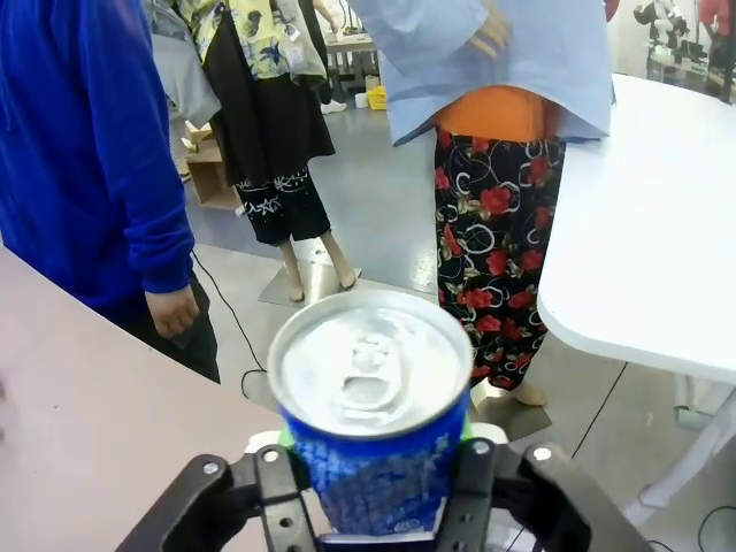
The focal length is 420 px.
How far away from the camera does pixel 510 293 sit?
0.738 meters

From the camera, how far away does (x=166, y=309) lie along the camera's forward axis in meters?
0.610

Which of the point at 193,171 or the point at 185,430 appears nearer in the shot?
the point at 185,430

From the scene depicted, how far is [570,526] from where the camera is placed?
0.070 meters

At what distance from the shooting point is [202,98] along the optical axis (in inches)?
44.71

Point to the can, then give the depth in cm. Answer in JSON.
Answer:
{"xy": [370, 415], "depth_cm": 8.9}

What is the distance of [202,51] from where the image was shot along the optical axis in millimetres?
1073

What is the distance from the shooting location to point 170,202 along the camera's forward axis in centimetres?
56.5

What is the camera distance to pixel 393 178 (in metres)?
2.623

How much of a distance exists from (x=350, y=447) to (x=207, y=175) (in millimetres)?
2755

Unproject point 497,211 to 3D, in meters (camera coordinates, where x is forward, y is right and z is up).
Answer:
(0.619, 0.202, 0.115)

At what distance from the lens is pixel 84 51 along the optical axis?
15.44 inches

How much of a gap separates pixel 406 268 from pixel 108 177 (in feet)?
4.791

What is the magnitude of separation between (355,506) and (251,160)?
1.373 meters

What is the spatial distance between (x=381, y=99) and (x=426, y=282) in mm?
2854

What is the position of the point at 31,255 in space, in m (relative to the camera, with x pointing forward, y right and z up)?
(0.541, -0.577, 0.049)

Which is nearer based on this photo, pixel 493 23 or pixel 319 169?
pixel 493 23

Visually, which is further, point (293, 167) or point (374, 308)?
point (293, 167)
